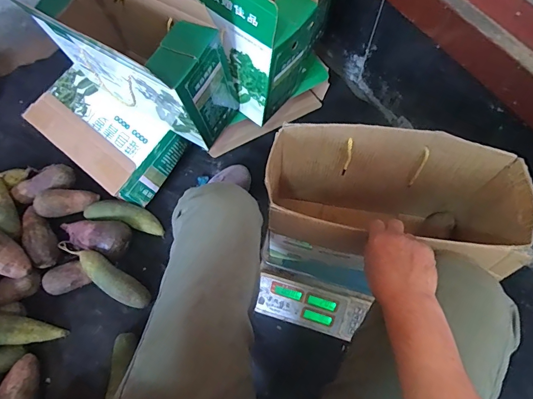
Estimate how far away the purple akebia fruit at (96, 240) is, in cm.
87.7
